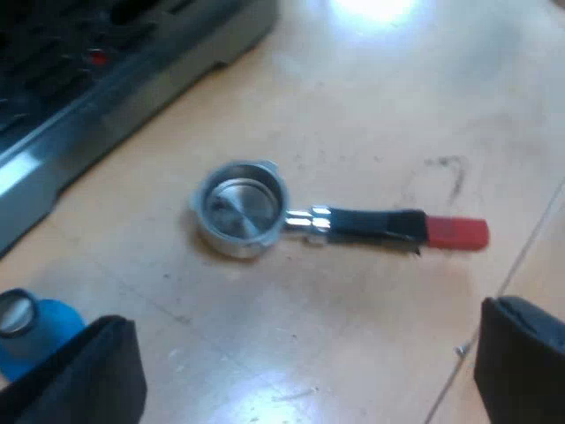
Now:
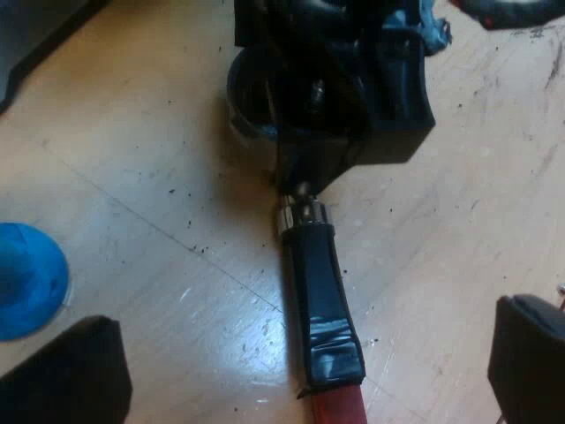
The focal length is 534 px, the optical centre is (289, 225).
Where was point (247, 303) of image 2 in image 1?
[220, 361]
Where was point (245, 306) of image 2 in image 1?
[218, 362]
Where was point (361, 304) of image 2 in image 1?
[306, 362]
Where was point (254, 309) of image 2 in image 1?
[225, 366]
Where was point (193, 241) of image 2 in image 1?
[181, 313]
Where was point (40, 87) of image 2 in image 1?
[74, 200]
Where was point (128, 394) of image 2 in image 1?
on the gripper
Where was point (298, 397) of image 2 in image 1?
out of view
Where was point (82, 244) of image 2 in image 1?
[99, 314]
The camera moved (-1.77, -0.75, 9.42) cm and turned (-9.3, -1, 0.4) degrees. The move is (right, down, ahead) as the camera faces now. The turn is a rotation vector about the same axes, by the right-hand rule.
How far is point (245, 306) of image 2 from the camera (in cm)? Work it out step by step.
Same point in image 1: (218, 362)
Lens distortion: small
Without the rotation = (218, 362) rotated by (9.3, 1, -0.4) degrees = (230, 273)
Disparity in y = 273 - 306 = -33 px
Pixels from centre = 273 - 225 = 48 px
Depth = (focal length * move down - pixels from centre * move ahead) / disparity = (534 * (-0.75) - 48 * 9.42) / (-33) = (-400.5 - 452.16) / (-33) = -852.66 / (-33) = 25.8 cm
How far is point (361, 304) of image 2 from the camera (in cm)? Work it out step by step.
Same point in image 1: (306, 362)
Lens distortion: small
Without the rotation = (306, 362) rotated by (9.3, 1, -0.4) degrees = (315, 272)
Disparity in x = 315 - 361 = -46 px
Pixels from centre = 315 - 289 = 26 px
Depth = (focal length * move right - pixels from centre * move ahead) / disparity = (534 * (-1.77) - 26 * 9.42) / (-46) = (-945.18 - 244.92) / (-46) = -1190.1 / (-46) = 25.9 cm
